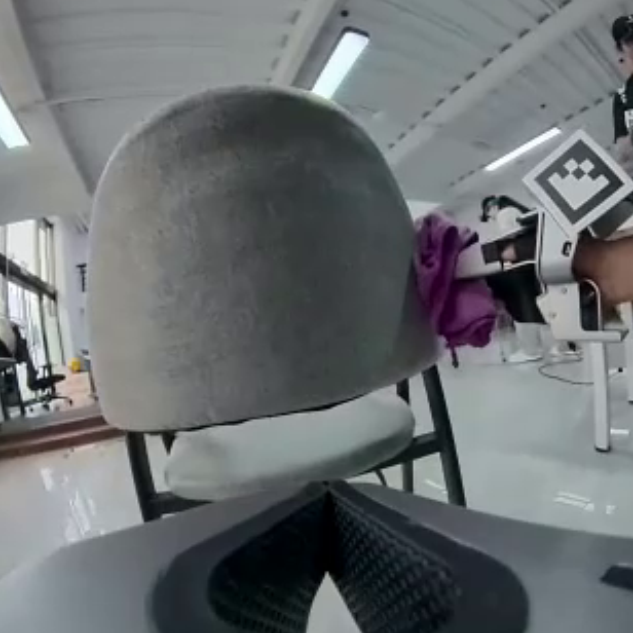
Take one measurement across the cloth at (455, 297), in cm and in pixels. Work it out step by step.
Real span ≈ 14.3 cm
Edges: (435, 215), (468, 345)
Span in pixels = √((468 - 435)² + (345 - 215)²) = 134 px
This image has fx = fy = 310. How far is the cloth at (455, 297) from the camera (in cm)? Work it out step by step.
Distance = focal length × real span / span in pixels = 310 × 14.3 / 134 = 33.1 cm
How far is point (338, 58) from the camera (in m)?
1.921
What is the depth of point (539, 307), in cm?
24.7
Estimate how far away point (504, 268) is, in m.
0.258
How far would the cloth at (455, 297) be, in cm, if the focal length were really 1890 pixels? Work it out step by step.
Distance = focal length × real span / span in pixels = 1890 × 14.3 / 134 = 201.7 cm
